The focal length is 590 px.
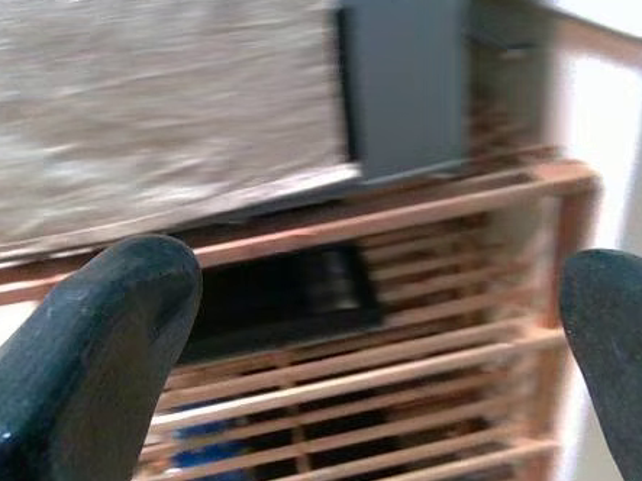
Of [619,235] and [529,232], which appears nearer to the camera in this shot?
[619,235]

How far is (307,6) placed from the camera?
0.383m

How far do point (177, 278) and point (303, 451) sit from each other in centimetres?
73.6

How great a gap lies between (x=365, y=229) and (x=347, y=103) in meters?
0.106

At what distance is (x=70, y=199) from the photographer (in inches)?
16.43

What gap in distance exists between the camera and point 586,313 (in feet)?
0.309

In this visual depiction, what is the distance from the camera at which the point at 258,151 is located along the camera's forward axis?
42.9 cm

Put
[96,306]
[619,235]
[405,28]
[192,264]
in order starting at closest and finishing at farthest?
[96,306] → [192,264] → [405,28] → [619,235]

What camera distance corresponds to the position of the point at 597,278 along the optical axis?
90mm

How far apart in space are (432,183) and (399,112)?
83 mm

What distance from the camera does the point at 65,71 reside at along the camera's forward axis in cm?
36.8

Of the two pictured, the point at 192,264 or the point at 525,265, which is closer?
the point at 192,264

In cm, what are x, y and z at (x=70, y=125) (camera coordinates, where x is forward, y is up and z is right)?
(38.9, 7.7, -16.7)

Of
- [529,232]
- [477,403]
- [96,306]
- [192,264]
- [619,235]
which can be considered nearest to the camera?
[96,306]

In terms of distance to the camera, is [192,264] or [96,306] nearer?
[96,306]

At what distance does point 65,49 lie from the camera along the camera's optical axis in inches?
14.19

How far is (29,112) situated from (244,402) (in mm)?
339

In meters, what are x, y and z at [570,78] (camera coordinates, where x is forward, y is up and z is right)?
(0.484, 0.136, 0.209)

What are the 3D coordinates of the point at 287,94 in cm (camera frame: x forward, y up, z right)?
(41.2, 10.3, -2.4)

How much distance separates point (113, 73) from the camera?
1.230 feet

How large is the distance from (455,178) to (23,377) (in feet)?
1.556

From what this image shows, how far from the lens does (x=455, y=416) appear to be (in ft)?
2.565

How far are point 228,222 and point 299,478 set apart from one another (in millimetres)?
435
